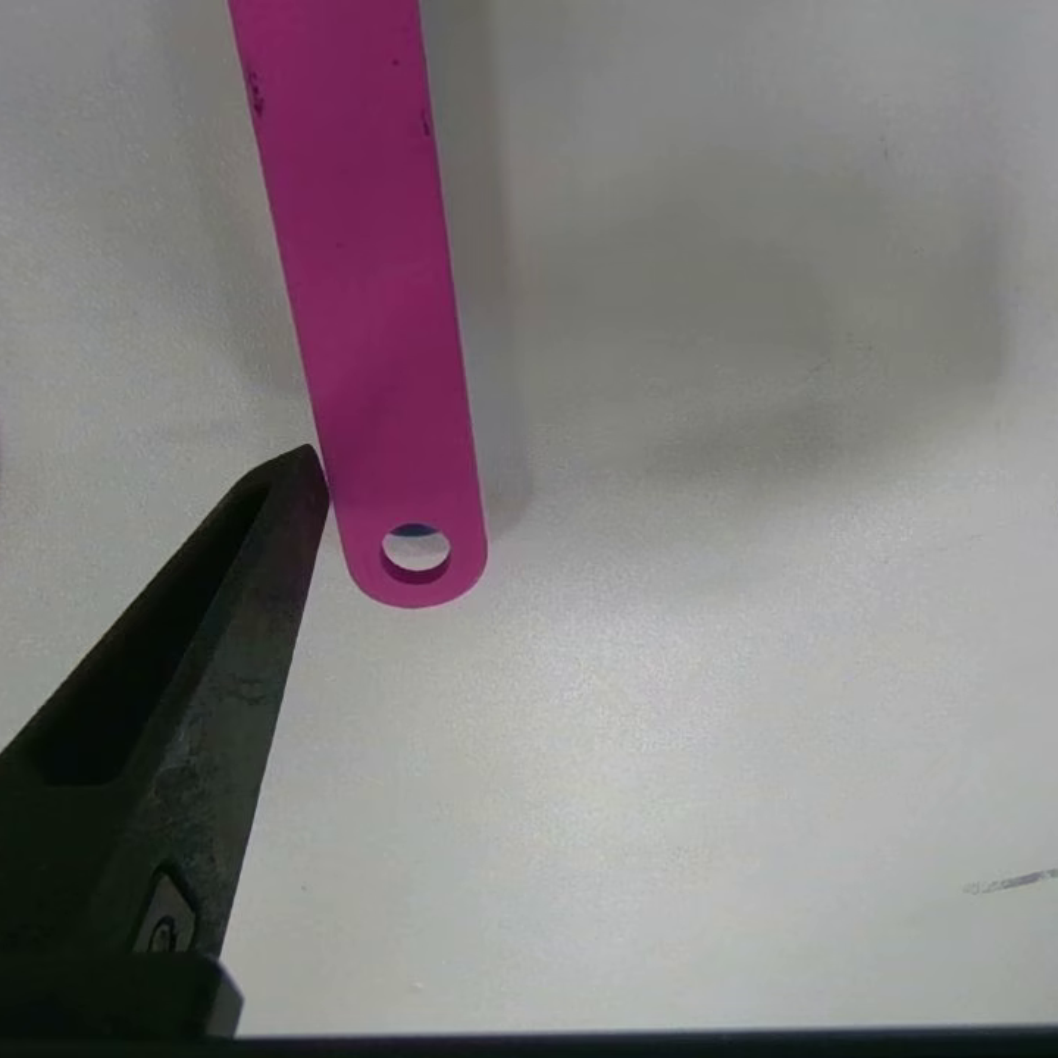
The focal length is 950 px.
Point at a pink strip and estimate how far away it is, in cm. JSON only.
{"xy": [331, 53], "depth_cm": 10.3}
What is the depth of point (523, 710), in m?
0.160
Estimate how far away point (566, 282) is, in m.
0.129
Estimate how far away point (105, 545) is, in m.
0.136
